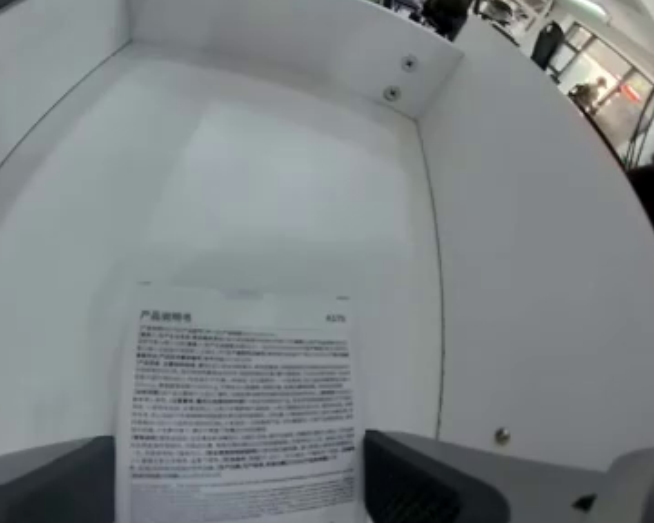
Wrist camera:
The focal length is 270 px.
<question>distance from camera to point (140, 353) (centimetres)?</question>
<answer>7.6</answer>
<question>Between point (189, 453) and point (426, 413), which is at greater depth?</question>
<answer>point (426, 413)</answer>
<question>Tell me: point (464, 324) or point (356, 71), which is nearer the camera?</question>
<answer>point (464, 324)</answer>
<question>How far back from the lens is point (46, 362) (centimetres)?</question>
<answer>7.0</answer>
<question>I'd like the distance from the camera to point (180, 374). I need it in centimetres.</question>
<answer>7.8</answer>
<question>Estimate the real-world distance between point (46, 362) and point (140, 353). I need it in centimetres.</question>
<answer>5.4</answer>
